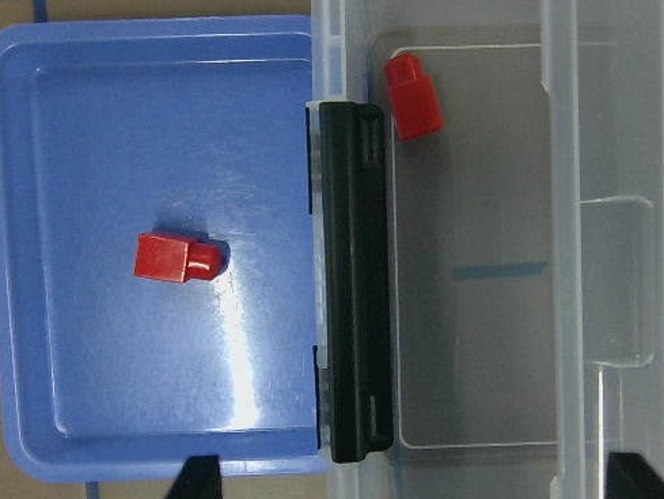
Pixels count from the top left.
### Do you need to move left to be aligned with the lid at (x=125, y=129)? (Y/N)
Y

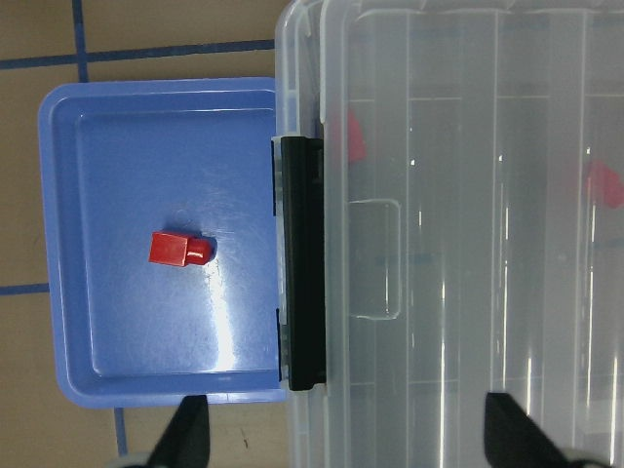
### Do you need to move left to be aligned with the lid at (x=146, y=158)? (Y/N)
Y

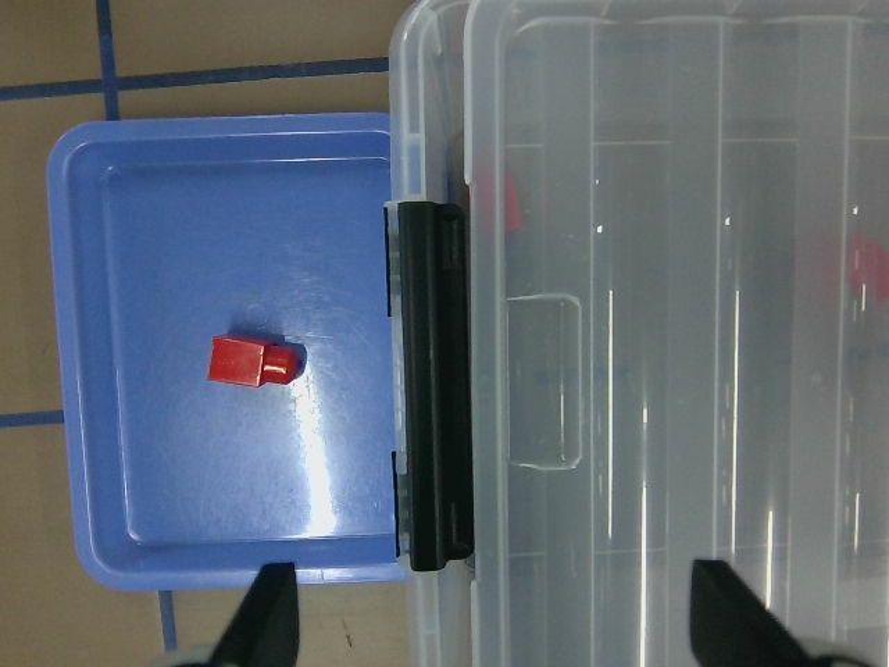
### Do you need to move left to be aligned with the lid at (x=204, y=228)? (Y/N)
Y

